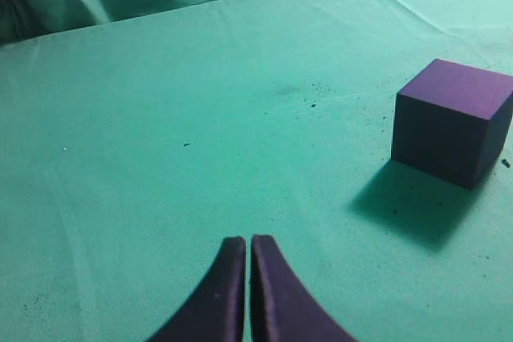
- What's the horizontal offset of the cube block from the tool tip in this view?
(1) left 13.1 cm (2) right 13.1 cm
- 2
